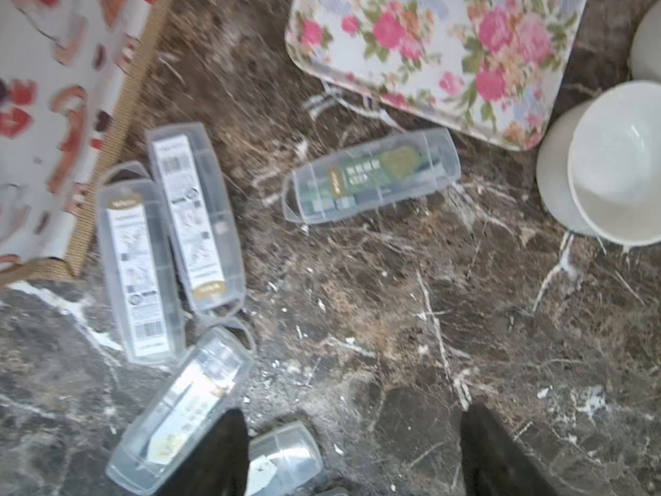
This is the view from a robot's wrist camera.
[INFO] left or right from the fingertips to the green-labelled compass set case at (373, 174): right
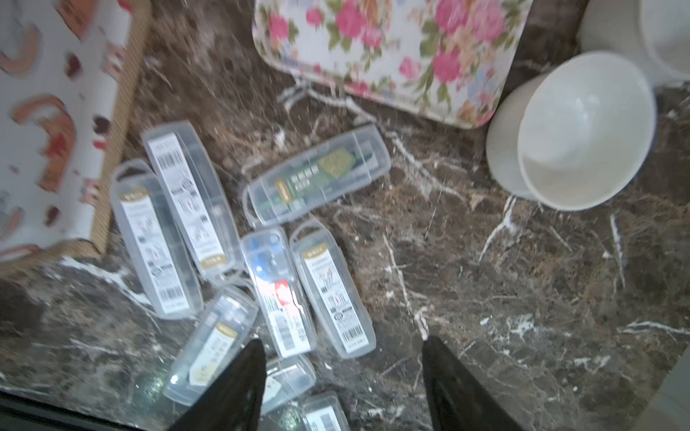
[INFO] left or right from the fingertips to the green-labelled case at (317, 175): left
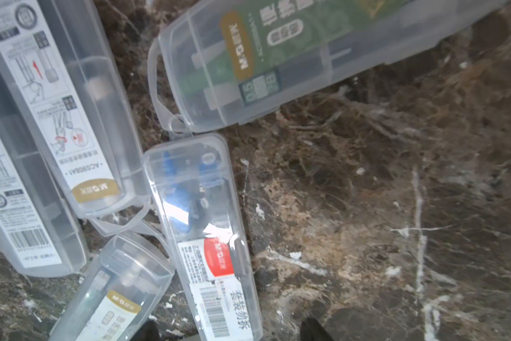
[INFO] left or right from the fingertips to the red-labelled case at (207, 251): left
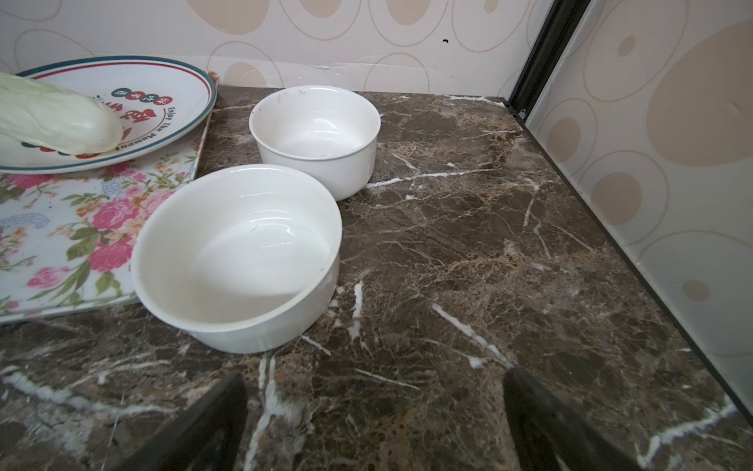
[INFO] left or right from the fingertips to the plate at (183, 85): left
